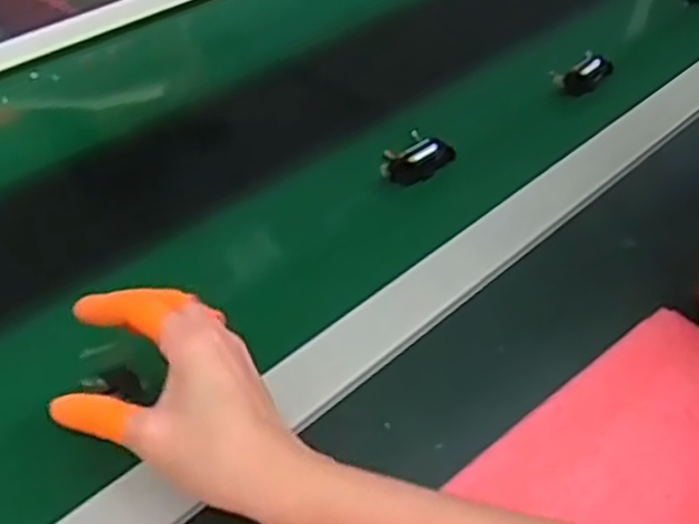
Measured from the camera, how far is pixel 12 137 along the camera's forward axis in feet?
2.267

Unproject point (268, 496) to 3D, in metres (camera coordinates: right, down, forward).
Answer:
(-0.034, 0.100, 0.360)

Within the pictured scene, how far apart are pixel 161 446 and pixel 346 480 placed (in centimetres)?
8.1

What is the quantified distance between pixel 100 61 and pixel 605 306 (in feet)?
1.594

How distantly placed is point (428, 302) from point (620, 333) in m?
0.124

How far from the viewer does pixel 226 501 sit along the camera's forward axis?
36.4 centimetres

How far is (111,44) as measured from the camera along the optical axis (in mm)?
766

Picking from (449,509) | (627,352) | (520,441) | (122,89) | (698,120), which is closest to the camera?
(449,509)

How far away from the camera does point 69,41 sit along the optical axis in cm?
75.2

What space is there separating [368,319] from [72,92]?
1.253 ft

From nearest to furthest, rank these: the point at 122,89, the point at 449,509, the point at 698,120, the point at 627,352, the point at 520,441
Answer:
the point at 449,509
the point at 520,441
the point at 627,352
the point at 698,120
the point at 122,89

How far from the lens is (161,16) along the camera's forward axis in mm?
798

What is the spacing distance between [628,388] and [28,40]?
22.80 inches

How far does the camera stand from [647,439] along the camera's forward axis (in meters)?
0.454

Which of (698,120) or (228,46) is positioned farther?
(228,46)

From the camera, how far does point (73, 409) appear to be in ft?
1.276

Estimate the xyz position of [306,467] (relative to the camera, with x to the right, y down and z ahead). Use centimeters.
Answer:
(-1.8, 8.8, 36.2)

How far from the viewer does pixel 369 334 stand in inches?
19.56

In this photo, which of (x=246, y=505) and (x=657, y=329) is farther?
(x=657, y=329)

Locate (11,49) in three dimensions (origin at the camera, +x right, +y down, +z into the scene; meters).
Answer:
(-0.293, -0.185, 0.736)

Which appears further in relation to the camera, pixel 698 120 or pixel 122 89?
pixel 122 89

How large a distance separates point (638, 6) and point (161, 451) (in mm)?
1521

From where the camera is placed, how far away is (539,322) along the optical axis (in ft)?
1.794
